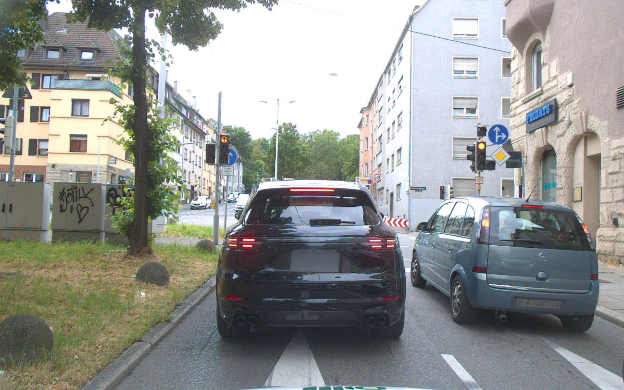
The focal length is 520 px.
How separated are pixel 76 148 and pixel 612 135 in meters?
44.7

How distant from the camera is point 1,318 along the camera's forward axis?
516 cm

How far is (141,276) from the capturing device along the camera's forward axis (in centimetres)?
766

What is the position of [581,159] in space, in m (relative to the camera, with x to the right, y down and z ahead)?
(6.98, -0.83, 13.85)

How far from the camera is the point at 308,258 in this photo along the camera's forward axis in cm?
483

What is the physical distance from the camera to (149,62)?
32.8ft

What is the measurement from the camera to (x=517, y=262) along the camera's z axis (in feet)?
20.2

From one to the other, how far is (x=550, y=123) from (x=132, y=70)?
11.6 metres

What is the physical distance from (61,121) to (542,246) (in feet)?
157

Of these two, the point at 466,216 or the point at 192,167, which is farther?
the point at 192,167

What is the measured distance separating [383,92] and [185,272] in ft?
144

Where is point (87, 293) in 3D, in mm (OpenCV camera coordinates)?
(-2934, 1238, 6705)

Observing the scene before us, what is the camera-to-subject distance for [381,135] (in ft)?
172

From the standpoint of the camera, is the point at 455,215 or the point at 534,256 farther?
the point at 455,215

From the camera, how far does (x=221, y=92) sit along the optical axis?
1586cm

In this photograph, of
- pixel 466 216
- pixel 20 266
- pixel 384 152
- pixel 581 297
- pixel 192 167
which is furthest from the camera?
pixel 192 167

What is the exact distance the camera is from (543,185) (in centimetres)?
1625

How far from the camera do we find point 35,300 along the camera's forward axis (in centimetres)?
613

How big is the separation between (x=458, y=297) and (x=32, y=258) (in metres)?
7.22

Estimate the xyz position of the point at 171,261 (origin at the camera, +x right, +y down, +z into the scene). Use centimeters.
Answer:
(-276, 126, 997)

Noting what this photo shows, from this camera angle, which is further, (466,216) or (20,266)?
(20,266)

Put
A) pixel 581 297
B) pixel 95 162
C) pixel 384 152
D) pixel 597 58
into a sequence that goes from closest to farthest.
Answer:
1. pixel 581 297
2. pixel 597 58
3. pixel 95 162
4. pixel 384 152

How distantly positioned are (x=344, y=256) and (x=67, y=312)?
3.18 meters
